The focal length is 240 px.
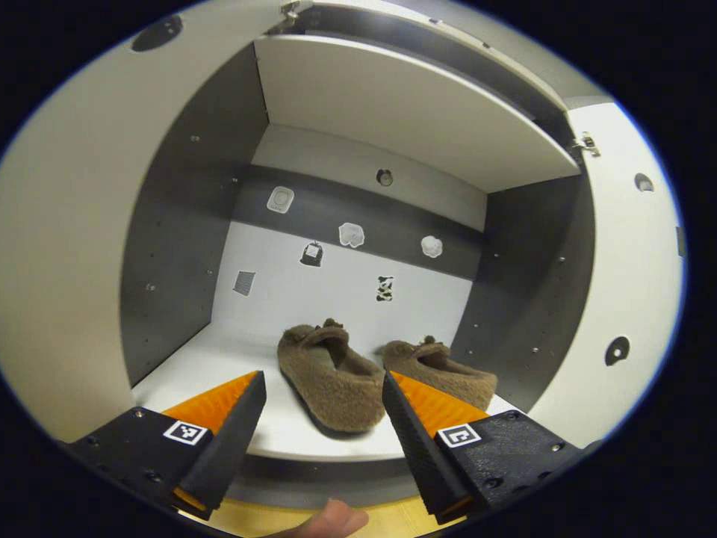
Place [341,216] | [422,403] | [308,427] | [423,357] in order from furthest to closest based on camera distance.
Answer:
[341,216] → [423,357] → [308,427] → [422,403]

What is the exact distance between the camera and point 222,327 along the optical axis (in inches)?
13.94

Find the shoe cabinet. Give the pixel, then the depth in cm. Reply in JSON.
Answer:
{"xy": [184, 223], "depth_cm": 19.2}

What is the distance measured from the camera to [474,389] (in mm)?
194

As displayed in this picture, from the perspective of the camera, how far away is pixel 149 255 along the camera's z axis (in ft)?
0.461

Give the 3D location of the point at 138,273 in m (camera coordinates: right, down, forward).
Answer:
(-0.169, 0.002, 0.127)

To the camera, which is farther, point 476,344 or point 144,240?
point 476,344

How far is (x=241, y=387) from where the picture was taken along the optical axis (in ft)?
0.347

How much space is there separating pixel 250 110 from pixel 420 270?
0.403 m

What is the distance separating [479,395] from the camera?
190 mm

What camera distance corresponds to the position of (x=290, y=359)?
0.237 m

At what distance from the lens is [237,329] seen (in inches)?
14.51

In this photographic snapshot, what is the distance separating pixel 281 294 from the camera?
0.380 meters

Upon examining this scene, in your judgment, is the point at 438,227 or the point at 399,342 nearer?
the point at 399,342

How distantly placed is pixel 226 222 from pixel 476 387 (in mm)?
418

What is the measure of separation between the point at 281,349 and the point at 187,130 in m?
0.284

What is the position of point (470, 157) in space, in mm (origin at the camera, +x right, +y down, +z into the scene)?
(201, -219, 343)

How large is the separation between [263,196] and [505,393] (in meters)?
0.541
